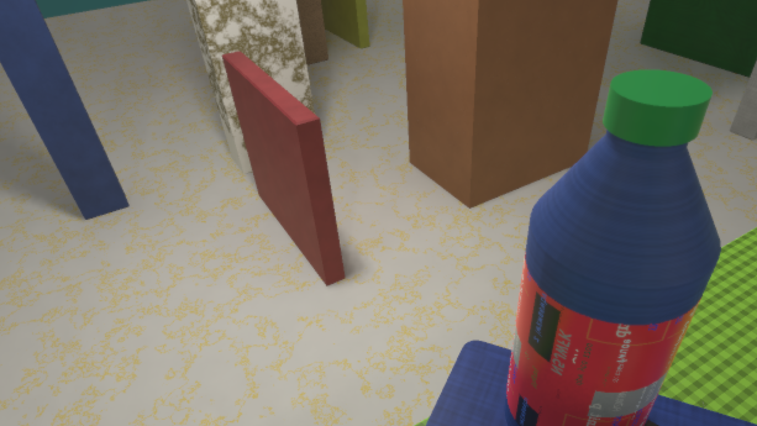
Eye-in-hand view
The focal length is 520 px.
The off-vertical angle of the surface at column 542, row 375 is 0 deg.
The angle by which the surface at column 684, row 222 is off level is 59 deg.
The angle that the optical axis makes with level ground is 35 deg.
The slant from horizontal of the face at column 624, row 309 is 90 deg.
